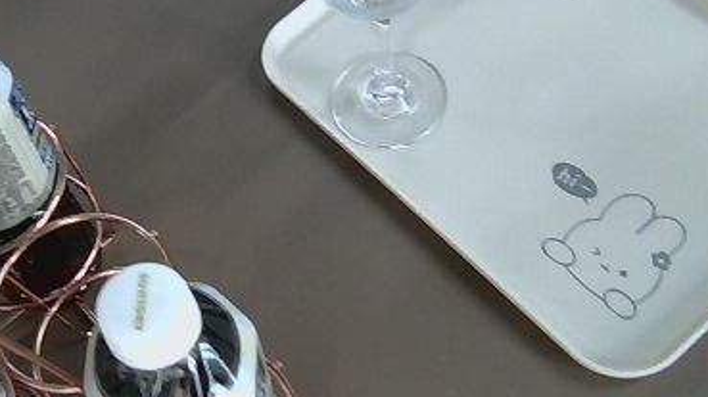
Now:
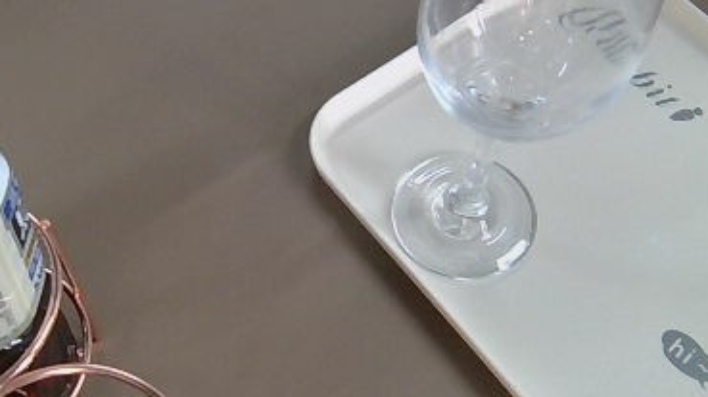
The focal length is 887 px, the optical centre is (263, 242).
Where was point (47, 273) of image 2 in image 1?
[55, 161]
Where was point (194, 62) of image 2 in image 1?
[171, 14]
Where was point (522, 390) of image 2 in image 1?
[441, 223]
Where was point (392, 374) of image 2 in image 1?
[340, 226]
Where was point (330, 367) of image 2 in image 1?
[293, 227]
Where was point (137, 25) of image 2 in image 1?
out of view
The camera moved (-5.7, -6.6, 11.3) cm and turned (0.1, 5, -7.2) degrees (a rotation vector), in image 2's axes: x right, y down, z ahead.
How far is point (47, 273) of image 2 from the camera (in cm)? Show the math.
Same point in image 1: (55, 161)
Lens distortion: small
With the camera's turn undone = (55, 161) rotated by (-0.1, -5, 7.2) degrees = (-16, 130)
Parallax in y = 130 - 273 = -143 px
Pixels from centre = 130 - 242 = -112 px
Depth = (focal length × move down - pixels from centre × move ahead) / parallax = (887 × (-6.6) - (-112) × 11.3) / (-143) = (-5854.2 - (-1265.6)) / (-143) = -4588.6 / (-143) = 32.1 cm
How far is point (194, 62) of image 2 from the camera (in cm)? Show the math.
Same point in image 1: (171, 14)
Lens distortion: small
With the camera's turn undone = (171, 14) rotated by (-0.1, -5, 7.2) degrees = (122, -2)
Parallax in x = 122 - 194 = -72 px
Pixels from centre = 122 - 263 = -141 px
Depth = (focal length × move right - pixels from centre × move ahead) / parallax = (887 × (-5.7) - (-141) × 11.3) / (-72) = (-5055.9 - (-1593.3)) / (-72) = -3462.6 / (-72) = 48.1 cm
